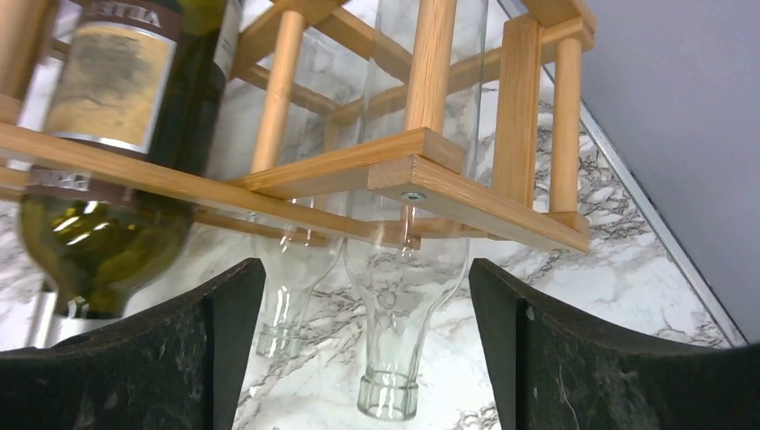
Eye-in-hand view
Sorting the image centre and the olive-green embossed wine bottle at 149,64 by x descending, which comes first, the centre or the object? the centre
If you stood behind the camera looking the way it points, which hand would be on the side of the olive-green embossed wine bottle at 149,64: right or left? left
